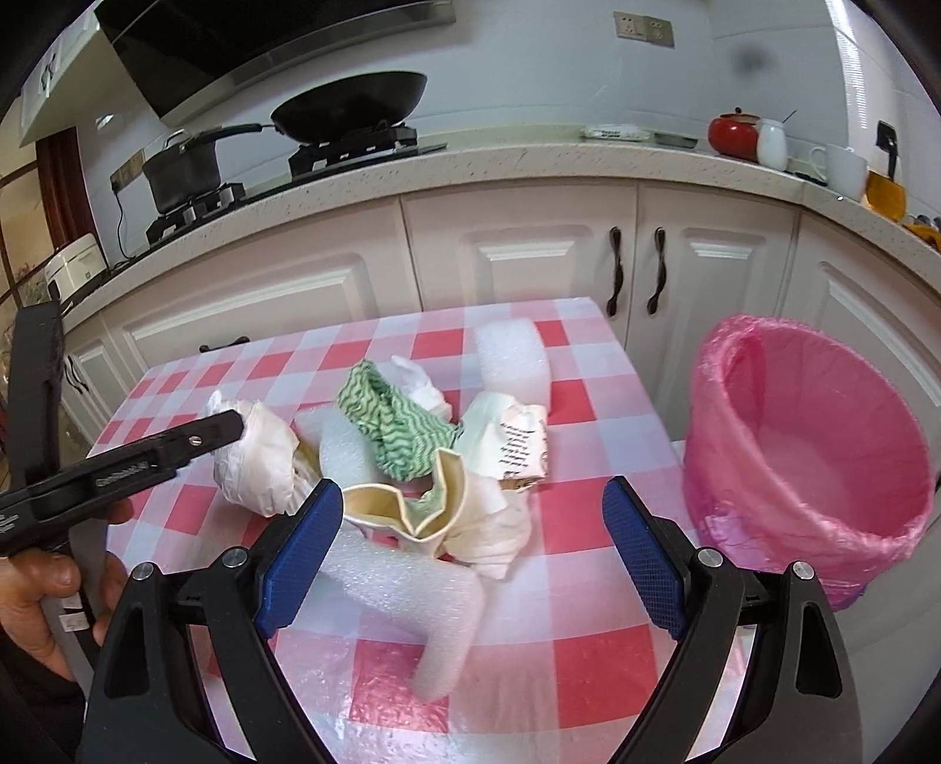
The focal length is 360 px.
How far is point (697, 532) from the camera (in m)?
0.191
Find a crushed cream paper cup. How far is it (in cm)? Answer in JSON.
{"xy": [424, 506], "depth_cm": 15.9}
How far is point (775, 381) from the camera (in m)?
0.265
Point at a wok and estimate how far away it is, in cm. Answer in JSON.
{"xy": [353, 106], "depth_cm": 44.5}
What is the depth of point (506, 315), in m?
0.432
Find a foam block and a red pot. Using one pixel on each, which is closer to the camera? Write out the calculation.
Foam block: at (512, 359), depth: about 26.1 cm
Red pot: at (733, 133), depth: about 48.9 cm
Compare the depths: 26.1 < 48.9
Answer: foam block
